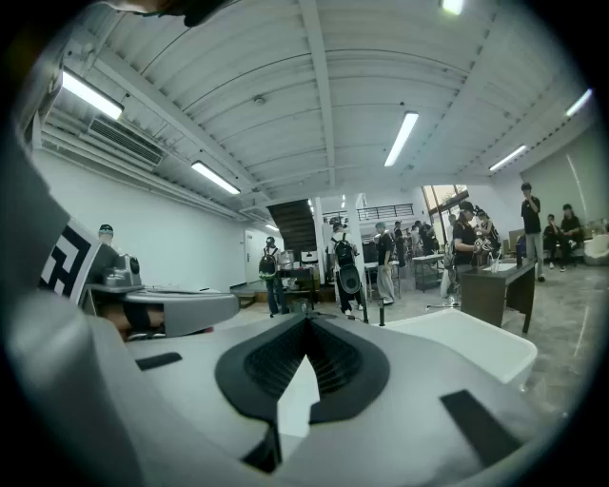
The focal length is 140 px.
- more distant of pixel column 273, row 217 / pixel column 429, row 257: Pixel column 273, row 217
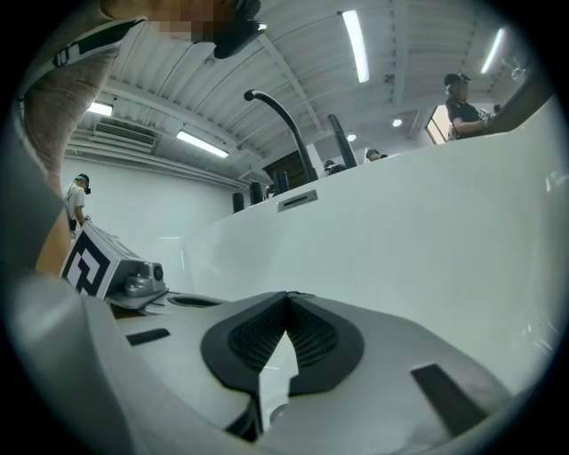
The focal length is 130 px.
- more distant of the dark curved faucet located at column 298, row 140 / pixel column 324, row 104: Pixel column 324, row 104
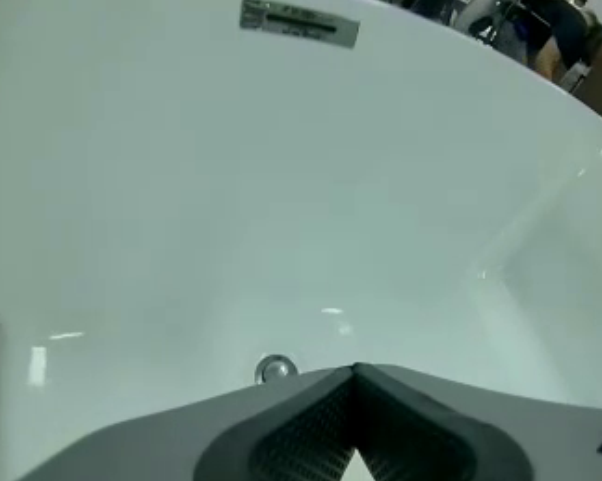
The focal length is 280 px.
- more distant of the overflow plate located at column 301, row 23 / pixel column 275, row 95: Pixel column 275, row 95
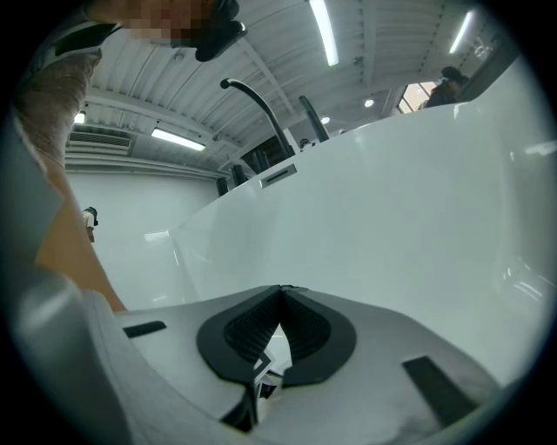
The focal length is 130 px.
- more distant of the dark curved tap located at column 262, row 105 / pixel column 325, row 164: The dark curved tap located at column 262, row 105
